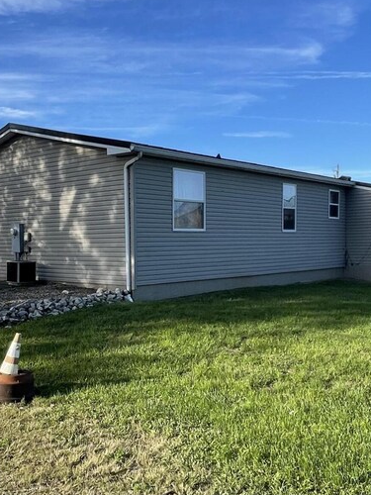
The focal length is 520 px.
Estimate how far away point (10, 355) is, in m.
4.734
